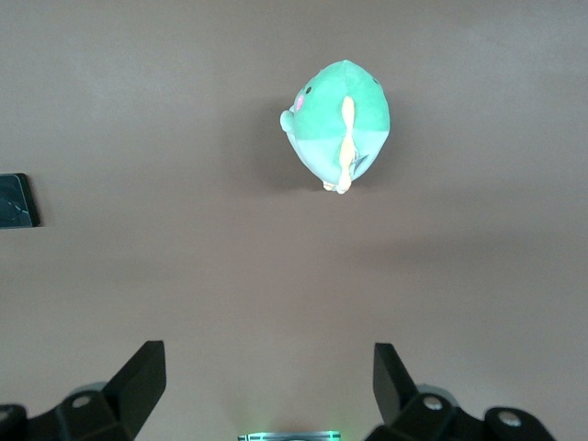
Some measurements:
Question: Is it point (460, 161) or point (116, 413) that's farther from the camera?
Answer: Point (460, 161).

